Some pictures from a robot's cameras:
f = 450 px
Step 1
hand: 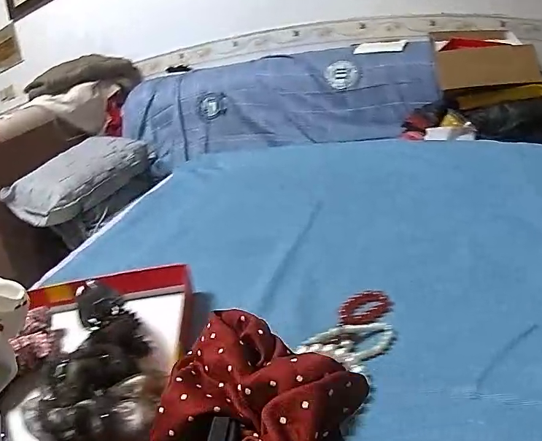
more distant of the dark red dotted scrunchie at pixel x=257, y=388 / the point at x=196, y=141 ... The point at x=196, y=141
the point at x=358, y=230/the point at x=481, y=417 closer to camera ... The point at x=481, y=417
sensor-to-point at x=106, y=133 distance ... 86.5 in
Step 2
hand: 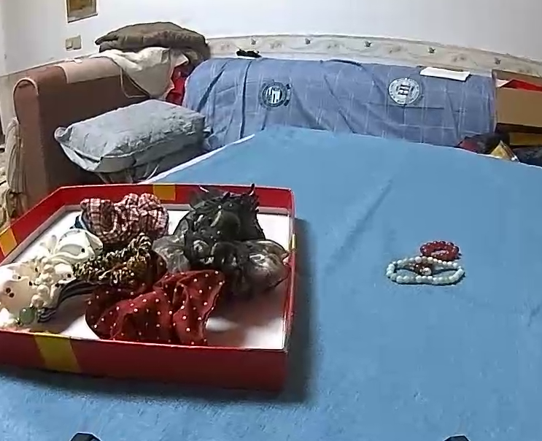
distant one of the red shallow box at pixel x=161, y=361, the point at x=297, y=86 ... The point at x=297, y=86
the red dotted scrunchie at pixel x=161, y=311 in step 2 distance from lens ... 9.9 in
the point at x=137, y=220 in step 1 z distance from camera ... 24.0 in
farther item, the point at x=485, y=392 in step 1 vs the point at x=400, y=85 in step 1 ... The point at x=400, y=85 in step 1
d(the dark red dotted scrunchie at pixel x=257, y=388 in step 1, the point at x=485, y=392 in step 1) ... 8.1 in
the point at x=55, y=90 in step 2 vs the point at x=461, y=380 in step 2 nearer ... The point at x=461, y=380 in step 2
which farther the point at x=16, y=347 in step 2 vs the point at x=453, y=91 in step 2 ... The point at x=453, y=91 in step 2
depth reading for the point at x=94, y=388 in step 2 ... 9.3 in
